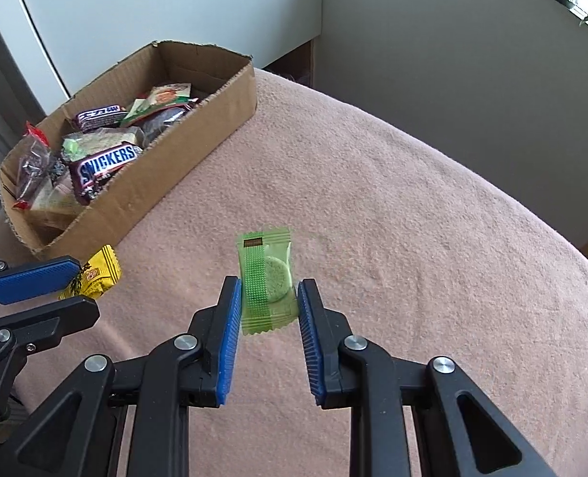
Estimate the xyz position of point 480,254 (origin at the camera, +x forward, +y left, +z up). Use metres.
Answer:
(0.216, -0.159, -0.017)

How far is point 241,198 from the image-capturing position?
9.39 inches

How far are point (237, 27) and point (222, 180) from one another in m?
0.378

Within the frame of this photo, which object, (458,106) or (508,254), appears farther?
(458,106)

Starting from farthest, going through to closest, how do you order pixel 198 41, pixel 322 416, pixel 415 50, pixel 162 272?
pixel 415 50, pixel 198 41, pixel 162 272, pixel 322 416

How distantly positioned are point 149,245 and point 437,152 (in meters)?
0.279

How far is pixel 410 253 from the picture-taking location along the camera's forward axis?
21.8 cm

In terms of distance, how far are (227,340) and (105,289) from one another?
7.3 cm

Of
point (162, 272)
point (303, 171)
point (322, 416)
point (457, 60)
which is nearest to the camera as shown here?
point (322, 416)

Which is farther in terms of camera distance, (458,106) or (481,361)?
(458,106)

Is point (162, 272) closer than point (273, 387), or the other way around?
point (273, 387)

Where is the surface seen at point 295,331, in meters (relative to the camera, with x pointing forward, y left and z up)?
(0.191, -0.002, -0.062)

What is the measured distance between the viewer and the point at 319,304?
10.4 centimetres

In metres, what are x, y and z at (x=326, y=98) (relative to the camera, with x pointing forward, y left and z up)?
(0.299, -0.038, 0.152)

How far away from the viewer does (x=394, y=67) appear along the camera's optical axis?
599mm

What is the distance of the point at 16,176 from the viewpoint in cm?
20.5

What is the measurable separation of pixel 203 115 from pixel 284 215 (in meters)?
0.104

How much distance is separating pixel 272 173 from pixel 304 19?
54.9cm

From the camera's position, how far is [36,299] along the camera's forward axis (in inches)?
6.19

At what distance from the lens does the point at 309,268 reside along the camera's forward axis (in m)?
0.212

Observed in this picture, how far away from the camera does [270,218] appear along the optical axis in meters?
0.230

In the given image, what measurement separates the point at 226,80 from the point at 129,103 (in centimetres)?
13.3

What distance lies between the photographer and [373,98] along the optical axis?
70.9cm
